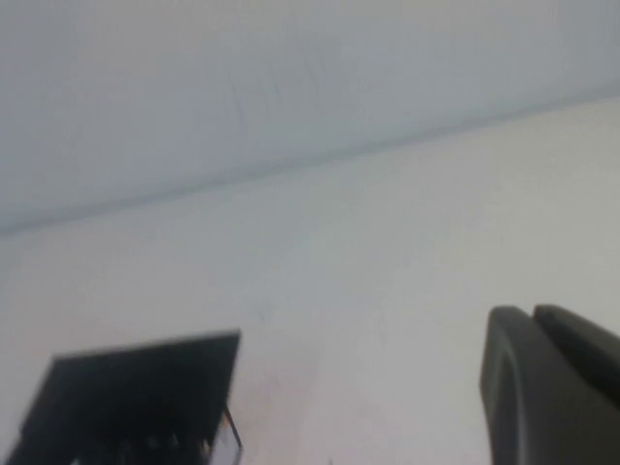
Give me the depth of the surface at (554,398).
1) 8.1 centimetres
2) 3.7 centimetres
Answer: 1)
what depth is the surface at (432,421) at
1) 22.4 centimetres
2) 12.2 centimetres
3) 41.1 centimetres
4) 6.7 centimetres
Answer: 3)
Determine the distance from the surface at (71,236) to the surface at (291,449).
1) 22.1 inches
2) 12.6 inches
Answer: 1)
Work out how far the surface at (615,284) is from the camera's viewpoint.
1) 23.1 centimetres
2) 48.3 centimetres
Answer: 2)
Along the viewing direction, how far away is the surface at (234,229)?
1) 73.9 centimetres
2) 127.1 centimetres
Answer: 1)
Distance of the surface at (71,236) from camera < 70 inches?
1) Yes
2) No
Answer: 1)
